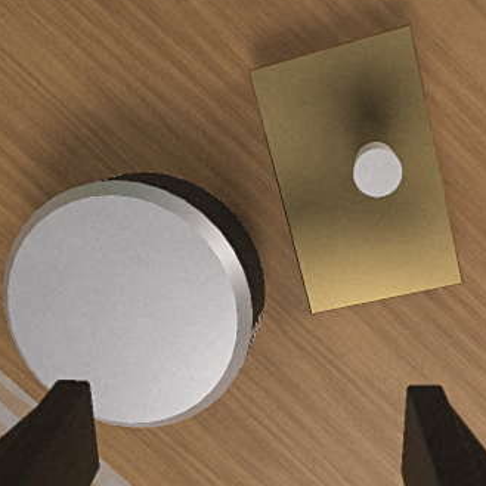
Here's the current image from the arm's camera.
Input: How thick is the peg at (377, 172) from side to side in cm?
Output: about 1.3 centimeters
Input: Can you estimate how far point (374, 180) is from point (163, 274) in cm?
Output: about 7.2 centimeters
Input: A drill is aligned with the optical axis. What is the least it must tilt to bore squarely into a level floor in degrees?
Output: about 17 degrees
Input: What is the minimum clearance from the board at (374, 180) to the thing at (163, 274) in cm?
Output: about 1.4 centimeters
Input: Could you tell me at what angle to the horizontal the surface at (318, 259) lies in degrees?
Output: about 0 degrees
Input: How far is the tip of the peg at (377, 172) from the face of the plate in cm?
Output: about 3.4 centimeters
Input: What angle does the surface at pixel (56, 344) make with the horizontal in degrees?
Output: about 0 degrees
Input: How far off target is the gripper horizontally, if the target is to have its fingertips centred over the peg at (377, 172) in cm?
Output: about 4.8 centimeters
